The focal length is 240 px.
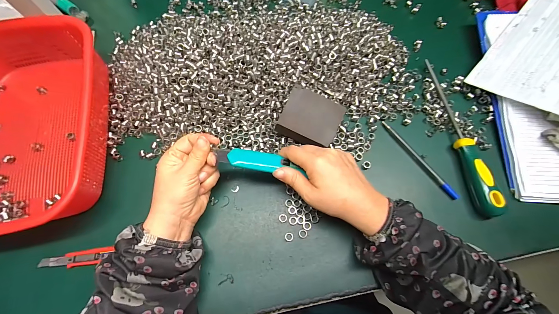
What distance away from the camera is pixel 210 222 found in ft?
1.047

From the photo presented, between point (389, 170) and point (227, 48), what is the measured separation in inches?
11.69

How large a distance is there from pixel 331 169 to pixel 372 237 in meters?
0.084

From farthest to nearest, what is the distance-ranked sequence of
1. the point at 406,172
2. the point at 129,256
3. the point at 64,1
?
the point at 64,1 → the point at 406,172 → the point at 129,256

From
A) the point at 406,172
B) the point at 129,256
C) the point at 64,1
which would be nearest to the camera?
the point at 129,256

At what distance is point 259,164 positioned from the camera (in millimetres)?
283

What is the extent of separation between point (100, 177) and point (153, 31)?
259 mm

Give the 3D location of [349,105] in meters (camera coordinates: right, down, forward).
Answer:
(0.109, -0.080, 0.374)

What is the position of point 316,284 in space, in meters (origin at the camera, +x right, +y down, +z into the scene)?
(0.045, 0.155, 0.294)

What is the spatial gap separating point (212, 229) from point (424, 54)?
1.457 feet

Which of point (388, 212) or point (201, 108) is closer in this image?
point (388, 212)

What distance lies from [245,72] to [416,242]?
0.999 feet

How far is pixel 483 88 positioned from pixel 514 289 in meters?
0.289

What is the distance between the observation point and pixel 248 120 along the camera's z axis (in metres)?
0.361

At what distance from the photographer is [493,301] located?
0.754 ft

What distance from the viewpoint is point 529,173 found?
0.443m

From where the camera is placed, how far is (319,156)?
0.868 feet

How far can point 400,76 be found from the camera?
0.397 metres

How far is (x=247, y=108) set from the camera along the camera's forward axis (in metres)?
0.368

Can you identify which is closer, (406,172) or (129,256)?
(129,256)

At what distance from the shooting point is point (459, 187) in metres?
0.335

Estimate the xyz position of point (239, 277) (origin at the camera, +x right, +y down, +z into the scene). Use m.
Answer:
(-0.049, 0.148, 0.298)

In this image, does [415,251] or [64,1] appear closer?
[415,251]
